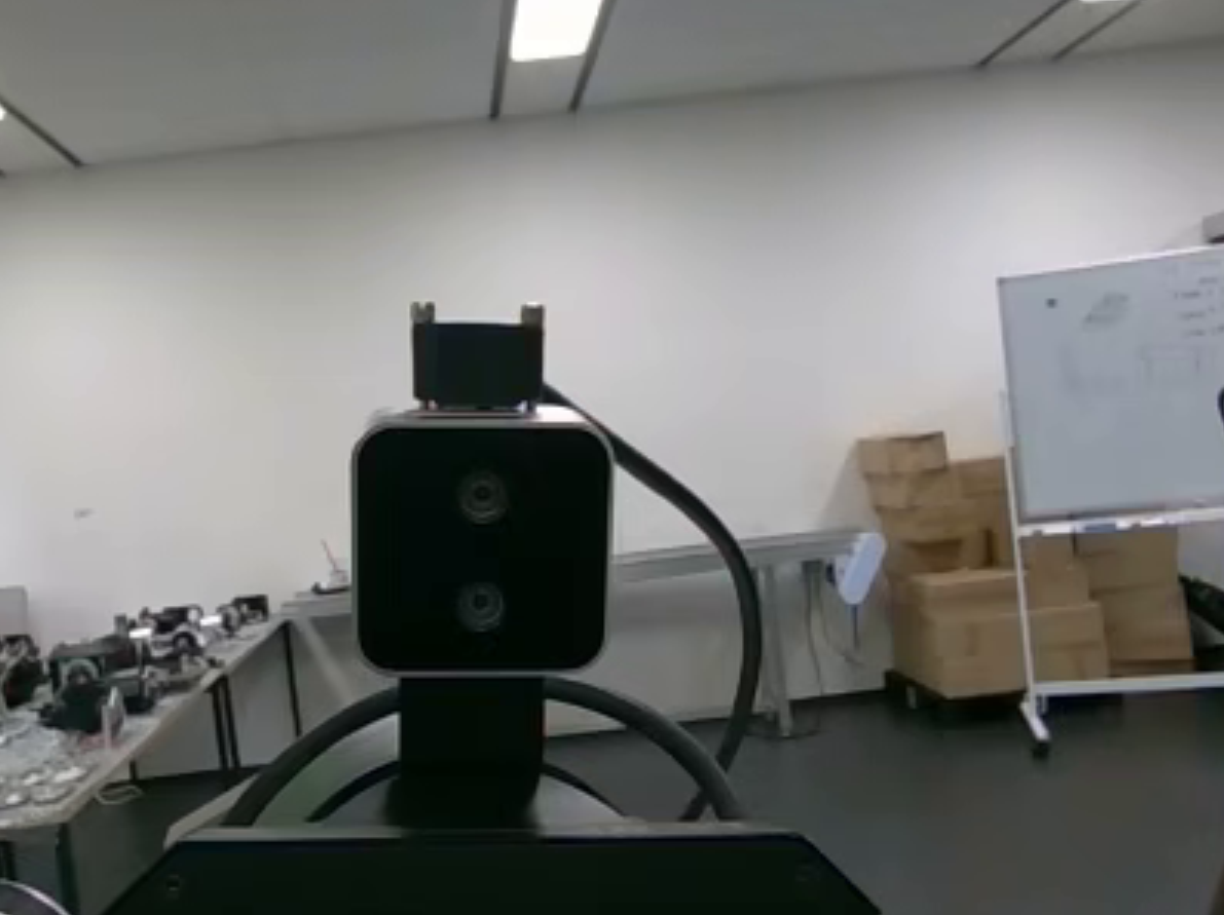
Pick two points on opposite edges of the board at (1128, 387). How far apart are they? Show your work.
Real size ≈ 82.5 cm
Edges: (1118, 264), (1138, 510)
Size in pixels = sqrt((1138 - 1118)^2 + (510 - 264)^2) = 247 px
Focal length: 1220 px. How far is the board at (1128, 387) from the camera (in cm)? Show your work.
Depth = focal length * real size / size in pixels = 1220 * 82.5 / 247 = 407.5 cm
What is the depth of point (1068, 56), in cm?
498.3
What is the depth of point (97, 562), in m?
5.020
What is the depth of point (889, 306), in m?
4.962
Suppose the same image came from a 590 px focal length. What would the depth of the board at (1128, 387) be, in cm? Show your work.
Depth = focal length * real size / size in pixels = 590 * 82.5 / 247 = 197.1 cm
